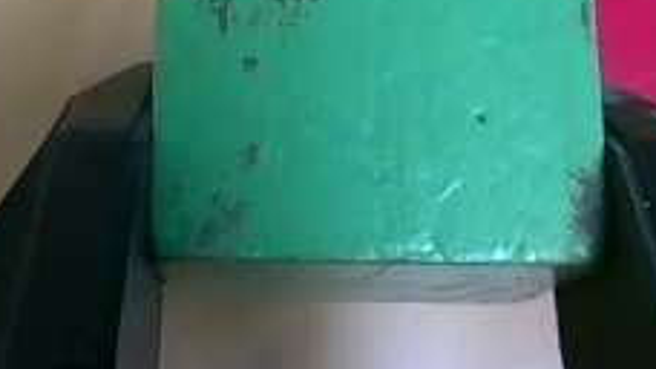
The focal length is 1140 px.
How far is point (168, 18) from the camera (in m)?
0.10
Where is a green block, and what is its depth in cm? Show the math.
Location: (375, 53)
Edges: (153, 48), (596, 60)
Span in the image = sqrt((596 - 153)**2 + (60 - 48)**2) = 443 px
Real span ~ 4.0 cm
Distance from the camera = focal length * real span / span in the image = 1140 * 4.0 / 443 = 10.3 cm
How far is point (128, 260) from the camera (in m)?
0.09
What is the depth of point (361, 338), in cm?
20.4
